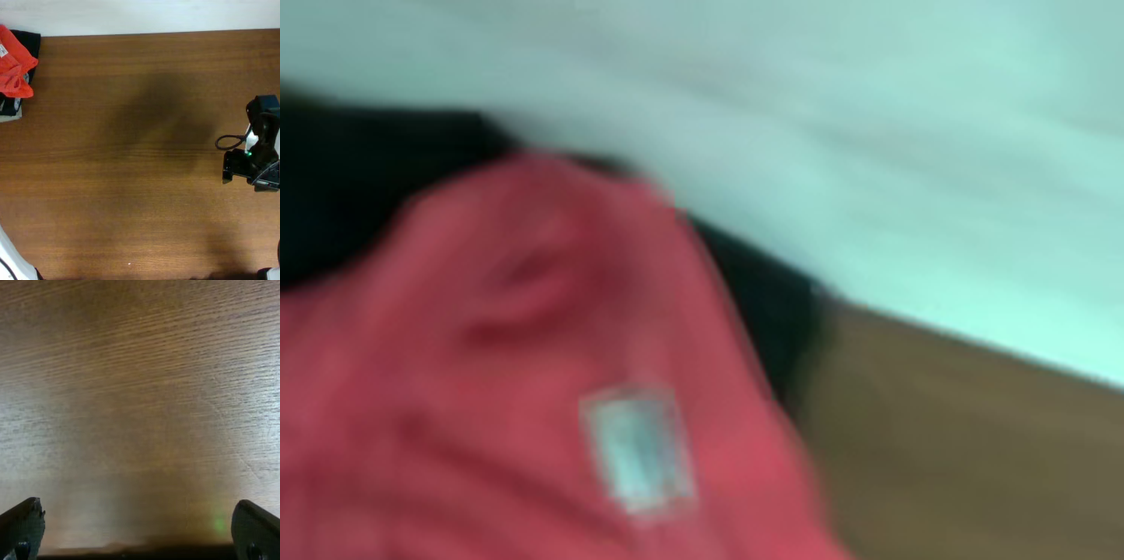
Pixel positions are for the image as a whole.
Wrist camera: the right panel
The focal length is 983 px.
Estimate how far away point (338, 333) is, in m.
0.320
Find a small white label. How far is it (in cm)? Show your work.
Pixel: (640, 443)
Endpoints: (624, 389), (658, 517)
Size in pixels = sqrt((658 - 624)^2 + (517 - 389)^2) = 132 px
True size ≈ 4.2 cm
Distance = focal length * true size / size in pixels = 983 * 4.2 / 132 = 31.3 cm
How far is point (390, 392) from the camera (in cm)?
31.5
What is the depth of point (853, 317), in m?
0.462
